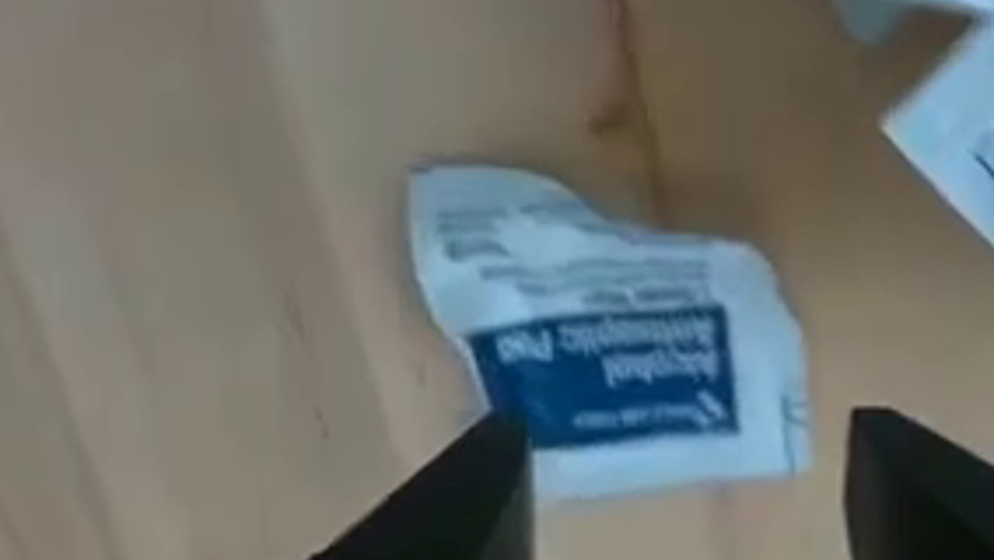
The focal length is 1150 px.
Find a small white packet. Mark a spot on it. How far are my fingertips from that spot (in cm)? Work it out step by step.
Where the fingertips would meet: at (719, 480), depth: about 10.9 cm
Small white packet: at (617, 323), depth: about 15.4 cm
Ahead = object depth - fingertip depth = 15.4 - 10.9 = 4.5 cm
Right of the fingertips: about -0.9 cm
Down from the fingertips: about -1.3 cm
Total distance = sqrt(ahead^2 + right^2 + down^2) = sqrt(4.5^2 + (-0.9)^2 + (-1.3)^2) = 4.8 cm
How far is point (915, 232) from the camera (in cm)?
15.0
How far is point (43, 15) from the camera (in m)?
0.149
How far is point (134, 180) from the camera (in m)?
0.154
